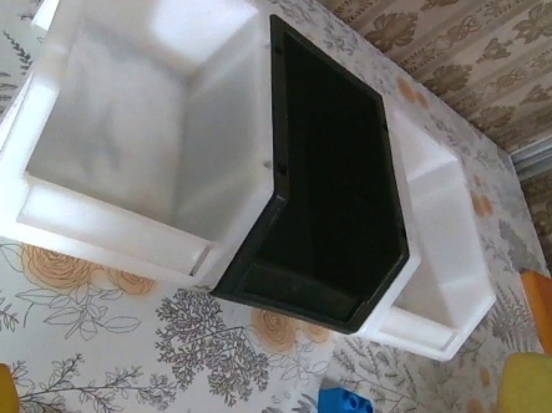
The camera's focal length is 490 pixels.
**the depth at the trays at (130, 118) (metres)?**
0.299 metres

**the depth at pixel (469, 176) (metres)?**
0.696 metres

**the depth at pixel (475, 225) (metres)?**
0.418 metres

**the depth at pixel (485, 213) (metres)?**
0.681 metres

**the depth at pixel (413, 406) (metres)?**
0.396 metres

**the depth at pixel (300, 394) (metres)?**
0.316 metres

